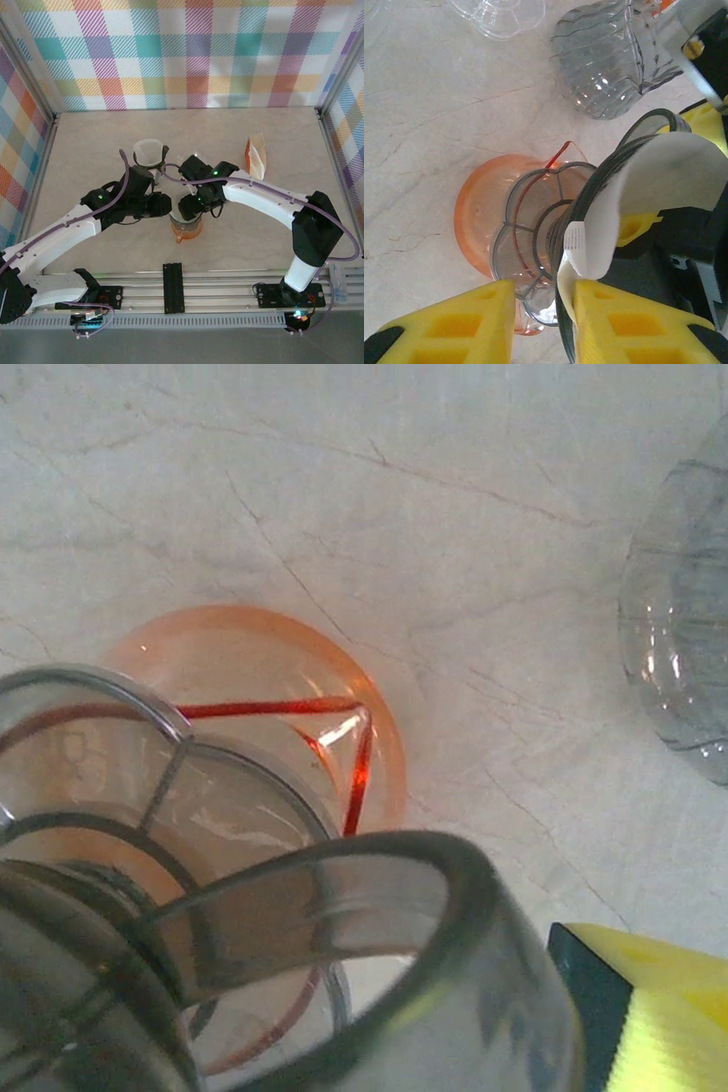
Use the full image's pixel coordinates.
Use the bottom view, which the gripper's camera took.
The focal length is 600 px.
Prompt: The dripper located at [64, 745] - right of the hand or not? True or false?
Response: False

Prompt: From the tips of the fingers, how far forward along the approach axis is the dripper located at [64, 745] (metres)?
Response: 0.019 m

